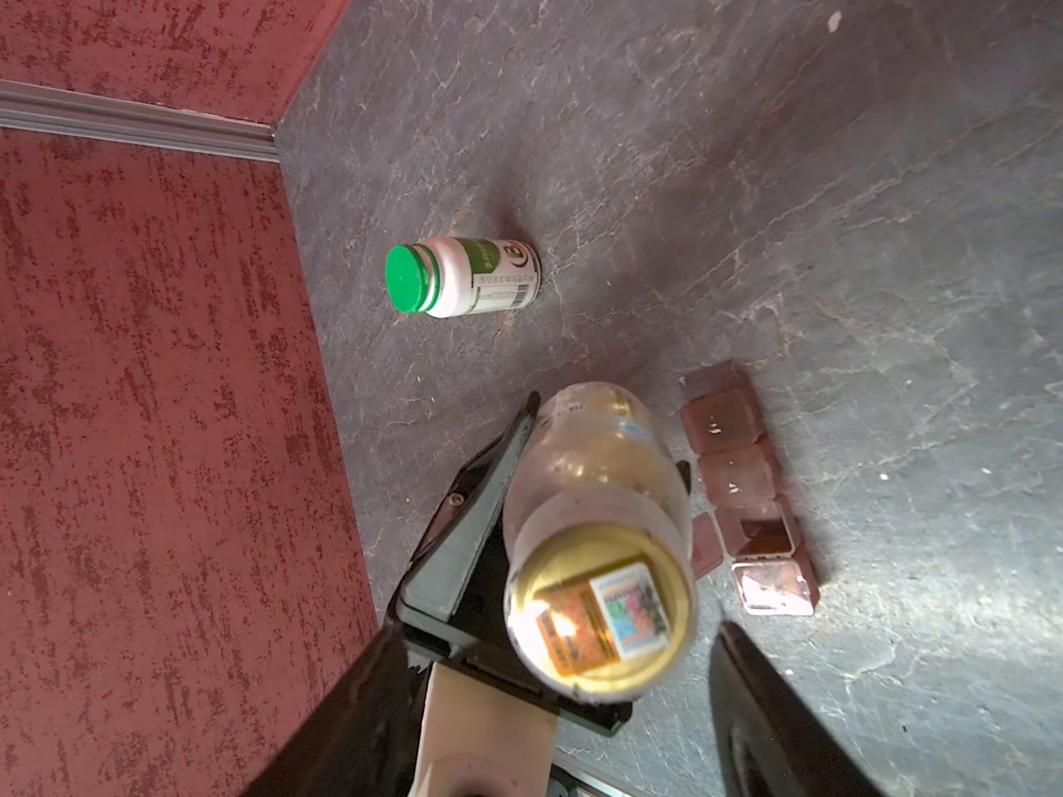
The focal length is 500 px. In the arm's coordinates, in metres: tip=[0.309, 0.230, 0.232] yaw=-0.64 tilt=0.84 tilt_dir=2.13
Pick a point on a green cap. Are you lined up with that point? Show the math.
Green cap: at (405, 271)
Spot straight below the gripper: (578, 633)
Offset right in the picture ≈ -0.232 m
Offset up in the picture ≈ 0.065 m
Picture right, in the arm's axes = (cos(yaw), sin(yaw)) = (cos(-0.64), sin(-0.64)) = (0.802, -0.597)
Picture up, in the arm's axes = (-sin(yaw), cos(yaw)) = (0.597, 0.802)
Move = offset right × picture right + offset up × picture up = -0.232 × (0.802, -0.597) + 0.065 × (0.597, 0.802) = (-0.147, 0.191) m
Target = tip + move = (0.309, 0.230) + (-0.147, 0.191) = (0.162, 0.421) m
Length of the move = √((-0.147)² + 0.191²) = 0.241 m
Lined up (within 0.02 m)? 0.241 ≥ 0.02, so no
